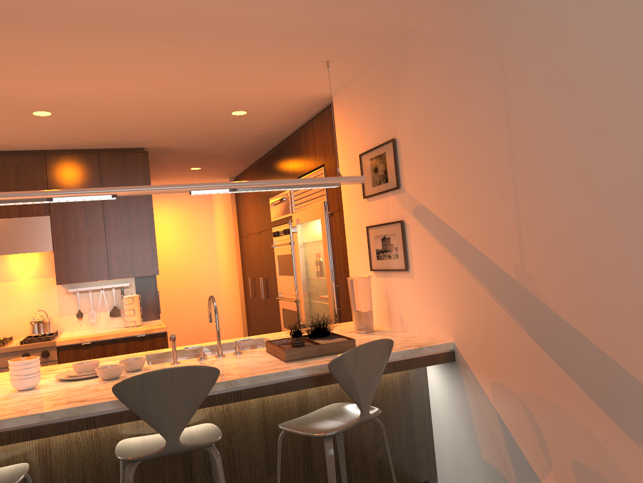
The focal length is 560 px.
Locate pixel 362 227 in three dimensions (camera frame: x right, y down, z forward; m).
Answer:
(0.28, -0.09, 3.84)

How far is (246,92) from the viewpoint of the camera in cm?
385

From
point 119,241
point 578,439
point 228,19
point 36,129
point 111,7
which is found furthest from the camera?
point 119,241

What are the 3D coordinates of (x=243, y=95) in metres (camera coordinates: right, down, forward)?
(-0.55, -1.03, 3.92)

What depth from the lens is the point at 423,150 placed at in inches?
119

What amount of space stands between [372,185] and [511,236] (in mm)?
1330

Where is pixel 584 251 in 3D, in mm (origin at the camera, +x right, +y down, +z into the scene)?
(965, 38, 2041)

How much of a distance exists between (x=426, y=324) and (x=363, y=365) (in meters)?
0.90

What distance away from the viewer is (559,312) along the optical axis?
2.19 metres

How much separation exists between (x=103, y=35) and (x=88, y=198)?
80 centimetres

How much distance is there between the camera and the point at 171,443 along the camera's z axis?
227 centimetres

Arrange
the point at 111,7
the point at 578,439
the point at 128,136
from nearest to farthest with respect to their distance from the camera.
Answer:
the point at 578,439 → the point at 111,7 → the point at 128,136

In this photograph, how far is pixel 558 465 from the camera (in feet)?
7.41

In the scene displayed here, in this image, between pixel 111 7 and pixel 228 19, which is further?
pixel 228 19

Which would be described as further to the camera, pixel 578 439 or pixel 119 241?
pixel 119 241

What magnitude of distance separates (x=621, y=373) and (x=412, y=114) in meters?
1.73

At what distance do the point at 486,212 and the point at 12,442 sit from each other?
2.20 m

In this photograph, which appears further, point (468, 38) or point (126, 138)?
point (126, 138)

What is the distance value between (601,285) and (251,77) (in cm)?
245

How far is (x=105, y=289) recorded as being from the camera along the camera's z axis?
5.38 metres

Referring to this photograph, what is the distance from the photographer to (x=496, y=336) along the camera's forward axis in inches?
101

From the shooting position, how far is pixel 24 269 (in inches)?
203

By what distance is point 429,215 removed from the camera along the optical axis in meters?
3.02
